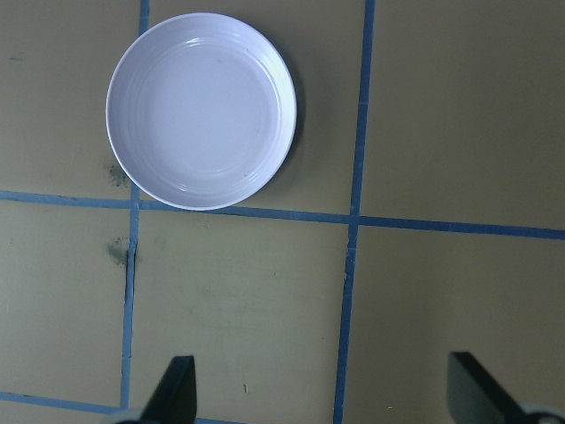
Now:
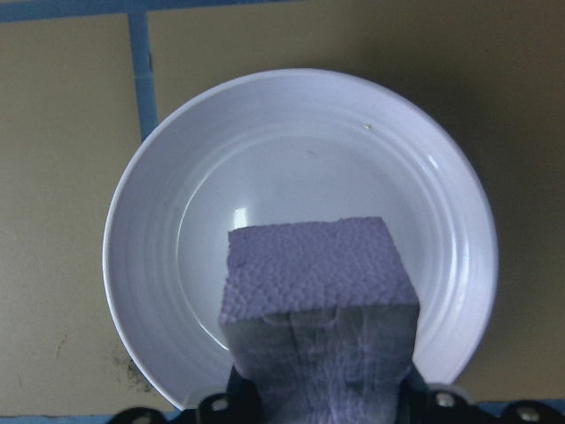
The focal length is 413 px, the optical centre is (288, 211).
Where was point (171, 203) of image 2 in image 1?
[146, 77]
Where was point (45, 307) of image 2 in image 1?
[73, 131]
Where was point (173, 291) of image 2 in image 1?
[140, 125]
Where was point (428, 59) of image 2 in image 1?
[282, 21]
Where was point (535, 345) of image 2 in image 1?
[330, 181]
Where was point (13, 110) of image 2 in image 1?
[79, 27]
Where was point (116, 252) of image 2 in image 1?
[114, 94]
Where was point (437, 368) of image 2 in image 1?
[267, 176]
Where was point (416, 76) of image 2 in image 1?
[275, 28]
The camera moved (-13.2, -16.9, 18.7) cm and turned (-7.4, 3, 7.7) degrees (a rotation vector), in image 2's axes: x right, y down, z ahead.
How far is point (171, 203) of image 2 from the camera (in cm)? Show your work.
Match in image 1: (146, 77)
Lens distortion: small
Corrected for the turn = (146, 77) rotated by (7.4, -3, -7.7) degrees = (92, 35)
Shift in y = 35 − 203 = -168 px
Pixels from centre = 35 − 211 = -176 px
Depth = (focal length × move down − pixels from centre × move ahead) ÷ shift = (413 × (-16.9) − (-176) × 18.7) ÷ (-168) = (-6979.7 − (-3291.2)) ÷ (-168) = -3688.5 ÷ (-168) = 22.0 cm
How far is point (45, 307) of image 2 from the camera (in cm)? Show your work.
Match in image 1: (73, 131)
Lens distortion: small
Corrected for the turn = (73, 131) rotated by (7.4, -3, -7.7) degrees = (25, 104)
Shift in y = 104 − 307 = -203 px
Pixels from centre = 104 − 211 = -107 px
Depth = (focal length × move down − pixels from centre × move ahead) ÷ shift = (413 × (-16.9) − (-107) × 18.7) ÷ (-203) = (-6979.7 − (-2000.9)) ÷ (-203) = -4978.8 ÷ (-203) = 24.5 cm
